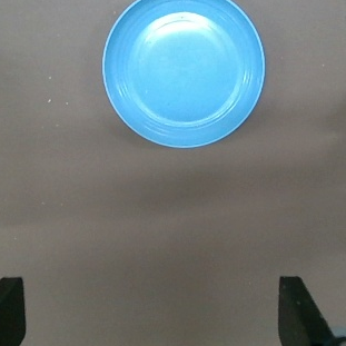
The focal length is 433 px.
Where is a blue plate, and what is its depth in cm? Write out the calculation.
Position in the image: (185, 66)
Edges: (126, 124), (241, 9)
Span in the image = sqrt((241 - 126)^2 + (124 - 9)^2) = 163 px
Actual span ≈ 19.9 cm
Distance from the camera = focal length * actual span / span in the image = 433 * 19.9 / 163 = 52.9 cm
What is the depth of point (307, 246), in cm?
59.7
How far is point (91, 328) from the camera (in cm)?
63.0
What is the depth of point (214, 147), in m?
0.571
